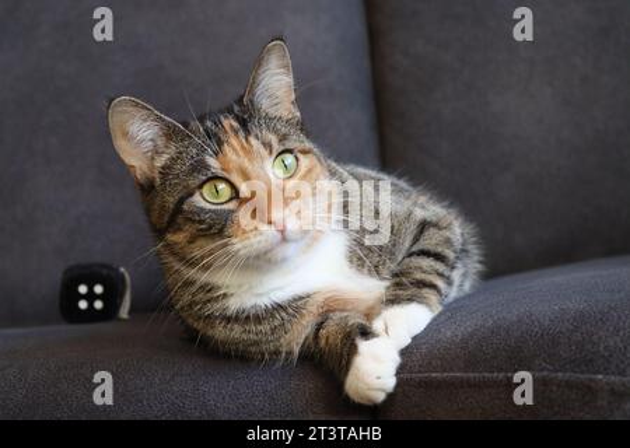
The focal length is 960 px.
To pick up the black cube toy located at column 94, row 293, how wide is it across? 38 mm
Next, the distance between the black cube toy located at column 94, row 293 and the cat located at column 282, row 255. 183 mm
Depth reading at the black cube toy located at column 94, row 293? 635 mm
